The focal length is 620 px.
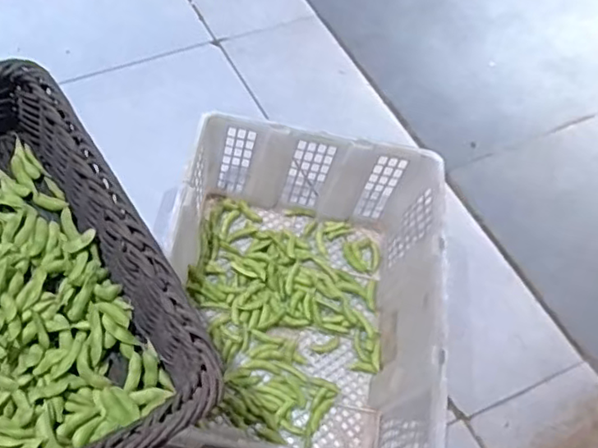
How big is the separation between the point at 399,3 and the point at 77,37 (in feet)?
2.160

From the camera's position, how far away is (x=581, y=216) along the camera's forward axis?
117.6cm

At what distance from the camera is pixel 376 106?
121.9 cm

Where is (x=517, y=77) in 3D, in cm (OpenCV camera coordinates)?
(39.8, -27.2, 132.4)

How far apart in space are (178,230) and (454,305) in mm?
454

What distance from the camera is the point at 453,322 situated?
39.03 inches

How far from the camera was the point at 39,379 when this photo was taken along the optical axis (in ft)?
1.553

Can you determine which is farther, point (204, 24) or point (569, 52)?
point (569, 52)

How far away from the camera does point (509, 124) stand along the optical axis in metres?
1.254

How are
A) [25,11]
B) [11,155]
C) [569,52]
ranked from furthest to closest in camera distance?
[569,52]
[25,11]
[11,155]

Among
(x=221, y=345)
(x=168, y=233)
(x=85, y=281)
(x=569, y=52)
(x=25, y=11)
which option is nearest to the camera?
(x=85, y=281)

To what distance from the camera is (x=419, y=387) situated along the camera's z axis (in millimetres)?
780

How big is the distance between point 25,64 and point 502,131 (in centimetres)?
90.7

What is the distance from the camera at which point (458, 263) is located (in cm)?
104.6

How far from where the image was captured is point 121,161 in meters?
1.006

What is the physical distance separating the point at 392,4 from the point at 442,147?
36.7 cm

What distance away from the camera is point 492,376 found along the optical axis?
961mm

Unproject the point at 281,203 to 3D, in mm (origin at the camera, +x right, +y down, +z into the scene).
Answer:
(-36, -31, 1033)

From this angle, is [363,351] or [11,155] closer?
[11,155]

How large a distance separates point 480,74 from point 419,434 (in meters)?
0.796

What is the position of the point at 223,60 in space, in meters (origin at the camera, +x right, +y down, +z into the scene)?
(-0.151, -0.307, 1.205)

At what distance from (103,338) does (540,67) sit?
1114 millimetres

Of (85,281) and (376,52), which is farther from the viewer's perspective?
(376,52)
